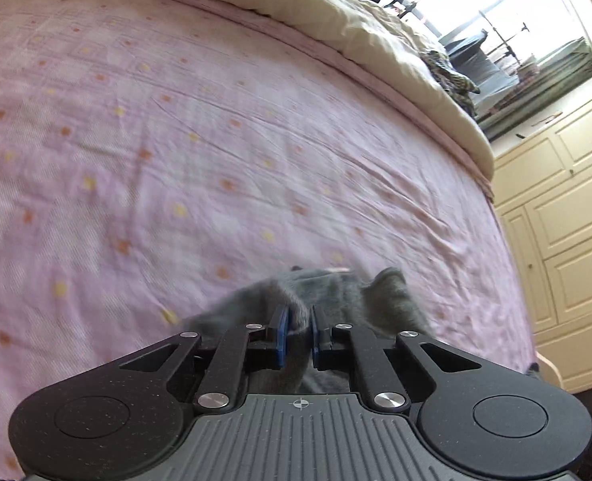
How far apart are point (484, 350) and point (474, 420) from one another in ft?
1.646

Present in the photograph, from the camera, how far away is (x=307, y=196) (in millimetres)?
321

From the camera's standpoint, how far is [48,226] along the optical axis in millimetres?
158

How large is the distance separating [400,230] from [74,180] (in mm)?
392

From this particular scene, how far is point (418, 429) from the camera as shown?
0.172 ft

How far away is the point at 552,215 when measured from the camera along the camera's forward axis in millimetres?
1394

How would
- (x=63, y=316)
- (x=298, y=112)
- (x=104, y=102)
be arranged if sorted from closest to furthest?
(x=63, y=316)
(x=104, y=102)
(x=298, y=112)

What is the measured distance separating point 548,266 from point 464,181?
1316 millimetres

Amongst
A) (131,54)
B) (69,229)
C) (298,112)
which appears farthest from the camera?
(298,112)

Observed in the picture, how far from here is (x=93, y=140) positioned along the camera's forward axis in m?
0.201

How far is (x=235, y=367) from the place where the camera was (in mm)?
72

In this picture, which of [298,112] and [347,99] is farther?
[347,99]

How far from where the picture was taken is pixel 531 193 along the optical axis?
1546 millimetres

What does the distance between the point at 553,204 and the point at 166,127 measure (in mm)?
2127

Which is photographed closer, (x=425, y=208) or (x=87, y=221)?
(x=87, y=221)

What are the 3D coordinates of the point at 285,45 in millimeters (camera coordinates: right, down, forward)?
(-21, -363, 473)

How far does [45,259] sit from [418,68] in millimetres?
822

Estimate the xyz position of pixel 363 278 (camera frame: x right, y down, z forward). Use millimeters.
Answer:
(72, 41, 314)

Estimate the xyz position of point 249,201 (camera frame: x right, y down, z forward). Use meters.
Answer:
(-0.042, -0.036, 0.272)

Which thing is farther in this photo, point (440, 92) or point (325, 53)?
point (440, 92)

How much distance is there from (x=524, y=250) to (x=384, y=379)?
2077 millimetres

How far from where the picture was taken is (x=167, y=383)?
0.216ft

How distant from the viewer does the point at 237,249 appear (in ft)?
0.801
